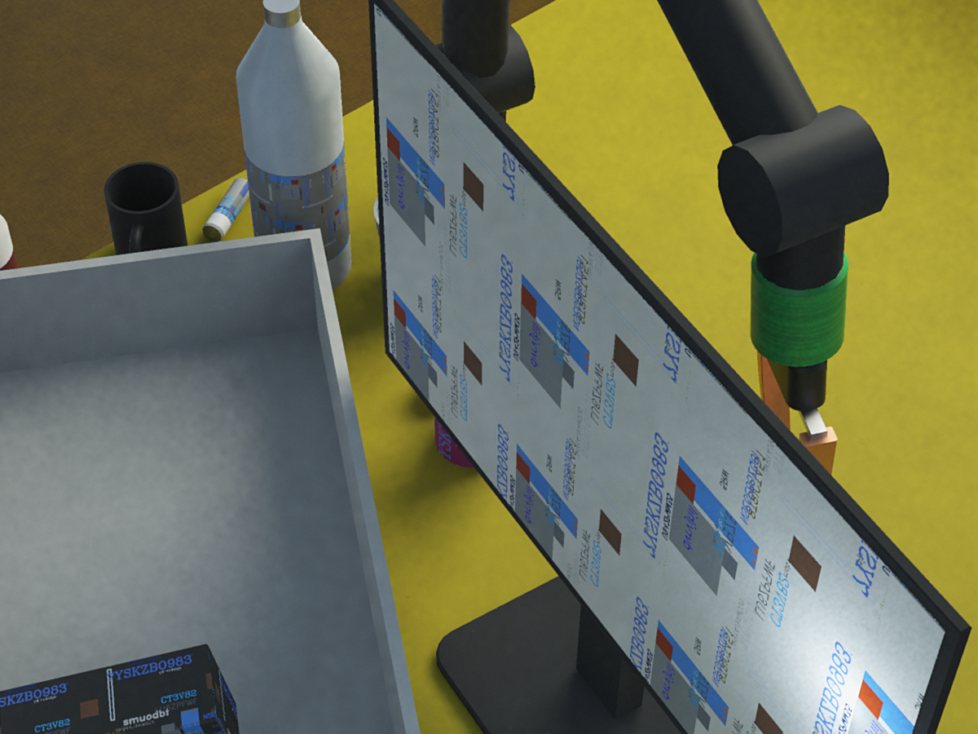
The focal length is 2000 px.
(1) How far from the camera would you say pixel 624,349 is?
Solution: Approximately 1.23 m.
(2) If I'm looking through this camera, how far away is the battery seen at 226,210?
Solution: Approximately 1.90 m.
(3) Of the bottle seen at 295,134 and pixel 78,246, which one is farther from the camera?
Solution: Pixel 78,246.
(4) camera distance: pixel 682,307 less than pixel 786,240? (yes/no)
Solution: No.
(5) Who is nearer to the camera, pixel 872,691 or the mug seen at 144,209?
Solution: Pixel 872,691.
